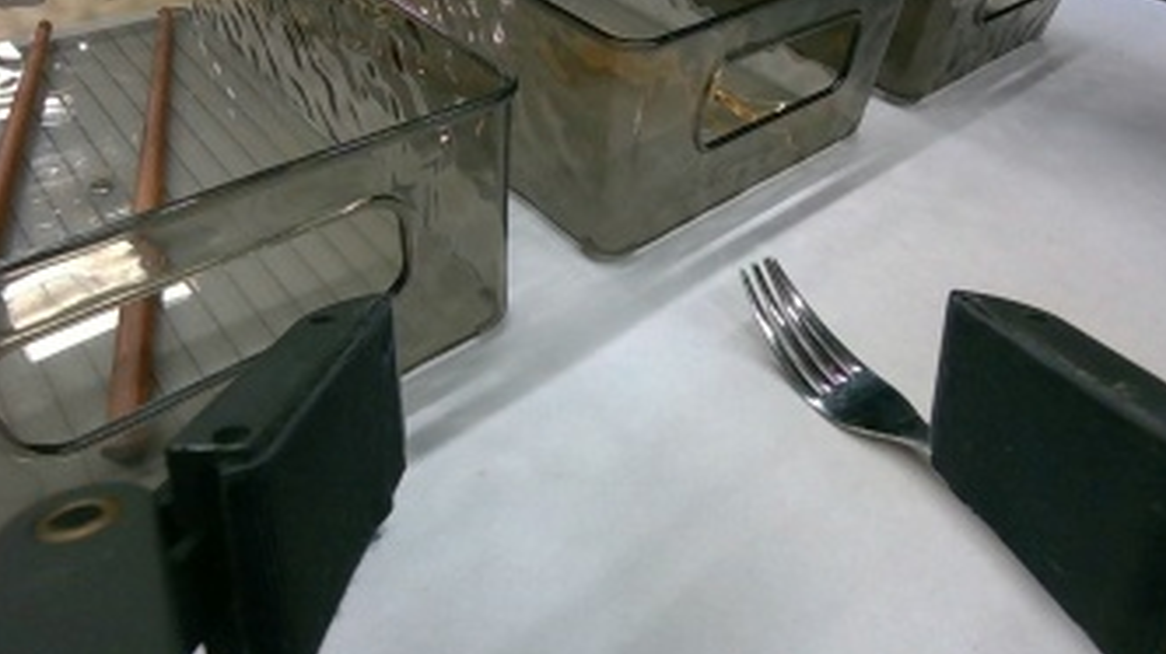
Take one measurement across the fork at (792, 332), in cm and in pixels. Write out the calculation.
True span ≈ 6.5 cm
Edge pixels: (739, 275), (892, 439)
Apparent span = √((892 − 739)² + (439 − 275)²) = 224 px
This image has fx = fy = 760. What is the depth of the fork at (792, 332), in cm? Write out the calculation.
Depth = focal length × true span / apparent span = 760 × 6.5 / 224 = 22.1 cm
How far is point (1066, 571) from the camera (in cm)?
7.9
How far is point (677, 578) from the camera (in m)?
0.171
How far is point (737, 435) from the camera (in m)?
0.202
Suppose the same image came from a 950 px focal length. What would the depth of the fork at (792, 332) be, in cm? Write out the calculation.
Depth = focal length × true span / apparent span = 950 × 6.5 / 224 = 27.6 cm
